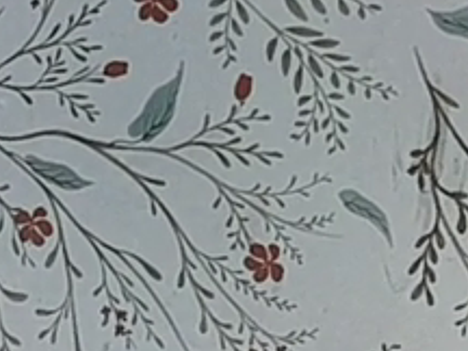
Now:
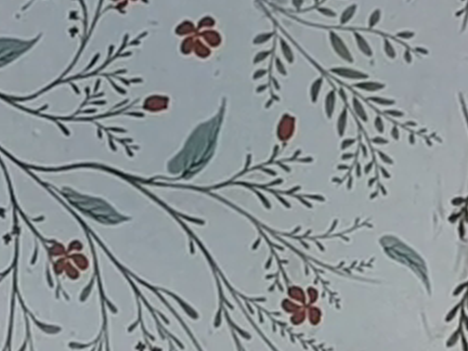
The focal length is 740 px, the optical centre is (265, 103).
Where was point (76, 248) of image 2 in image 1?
[41, 214]
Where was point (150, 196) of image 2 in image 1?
[112, 160]
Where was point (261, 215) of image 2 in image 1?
[220, 174]
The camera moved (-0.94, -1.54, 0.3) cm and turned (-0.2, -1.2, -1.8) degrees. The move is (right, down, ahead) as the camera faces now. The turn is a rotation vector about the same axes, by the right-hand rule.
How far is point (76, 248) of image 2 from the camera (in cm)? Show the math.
Match in image 1: (41, 214)
Lens distortion: too large to triangulate
Depth by eye ≈ 26.5 cm
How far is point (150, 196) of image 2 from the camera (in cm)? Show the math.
Match in image 1: (112, 160)
Lens distortion: small
Corrected for the turn = (112, 160) rotated by (0.2, 1.2, 1.8) degrees = (126, 153)
Parallax in y = 153 − 196 = -43 px
Pixels from centre = 153 − 103 = 50 px
Depth = (focal length × move down − pixels from centre × move ahead) / parallax = (740 × (-1.54) − 50 × 0.3) / (-43) = (-1139.6 − 15) / (-43) = -1154.6 / (-43) = 26.9 cm
